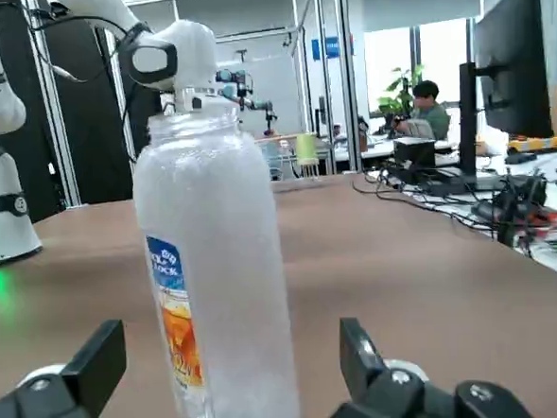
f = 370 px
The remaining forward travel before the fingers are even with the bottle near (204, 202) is 5 cm.
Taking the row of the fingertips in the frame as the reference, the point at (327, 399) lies below it.
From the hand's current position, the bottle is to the left.
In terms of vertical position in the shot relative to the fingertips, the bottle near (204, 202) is further up.
